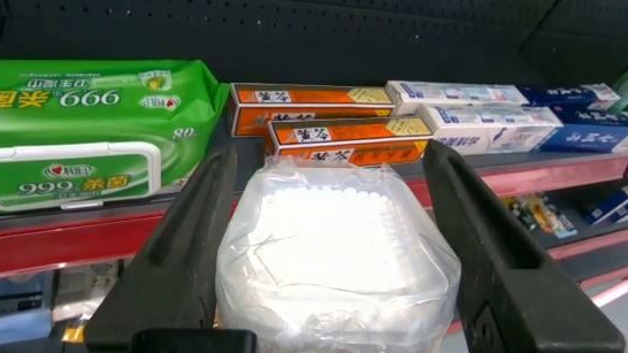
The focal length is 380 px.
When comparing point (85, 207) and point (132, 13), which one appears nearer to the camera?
point (85, 207)

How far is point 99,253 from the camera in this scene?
12.15 inches

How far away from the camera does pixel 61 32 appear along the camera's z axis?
17.10 inches

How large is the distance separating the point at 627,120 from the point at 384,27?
1.252ft

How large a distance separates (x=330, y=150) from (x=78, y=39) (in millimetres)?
331

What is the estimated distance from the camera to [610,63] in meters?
0.914

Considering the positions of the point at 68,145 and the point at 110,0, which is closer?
the point at 68,145

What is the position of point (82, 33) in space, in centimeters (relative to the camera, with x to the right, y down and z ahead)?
(-28.0, -17.3, 44.3)

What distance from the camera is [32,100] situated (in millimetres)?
230

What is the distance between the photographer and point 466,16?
2.197ft

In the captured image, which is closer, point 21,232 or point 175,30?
point 21,232

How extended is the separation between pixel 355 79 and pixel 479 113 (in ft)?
0.571

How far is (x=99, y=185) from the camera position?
10.58 inches

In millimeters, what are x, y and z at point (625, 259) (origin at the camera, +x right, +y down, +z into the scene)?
(1175, 312, 1495)

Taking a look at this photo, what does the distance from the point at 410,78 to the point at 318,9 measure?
0.572 feet

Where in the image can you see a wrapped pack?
(328, 261)

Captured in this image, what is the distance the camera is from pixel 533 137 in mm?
506

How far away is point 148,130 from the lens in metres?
0.250
